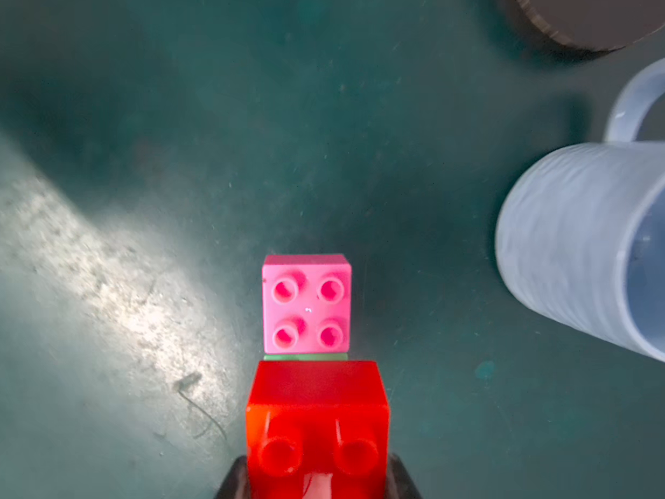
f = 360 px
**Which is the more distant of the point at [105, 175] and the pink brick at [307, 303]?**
The point at [105, 175]

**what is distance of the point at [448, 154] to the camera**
Approximately 23.7 centimeters

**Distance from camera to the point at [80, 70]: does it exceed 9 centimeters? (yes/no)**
Yes

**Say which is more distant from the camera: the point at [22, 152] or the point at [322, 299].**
The point at [22, 152]

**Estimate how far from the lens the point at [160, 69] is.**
Approximately 20.6 centimeters

